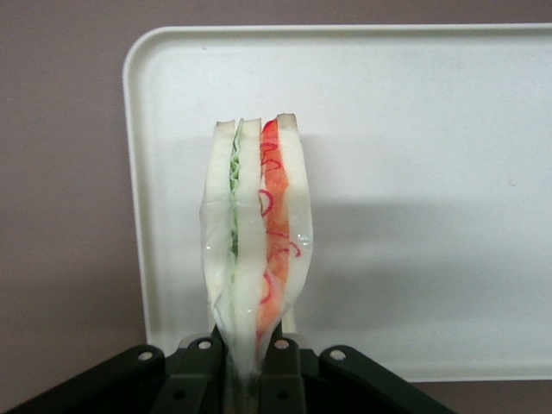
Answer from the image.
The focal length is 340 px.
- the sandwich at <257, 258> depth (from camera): 0.14 metres
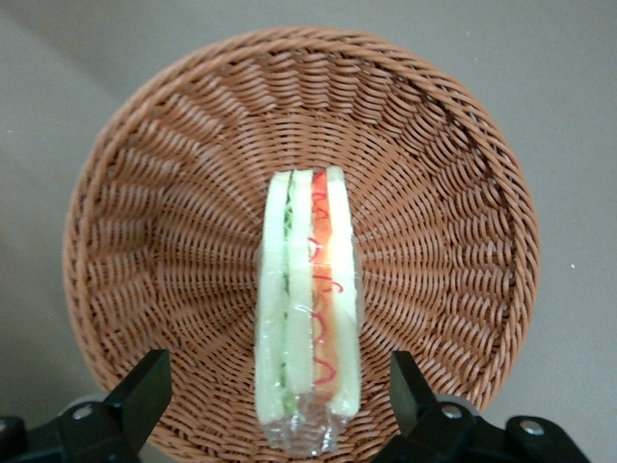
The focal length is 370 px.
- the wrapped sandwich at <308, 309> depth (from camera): 0.18 metres
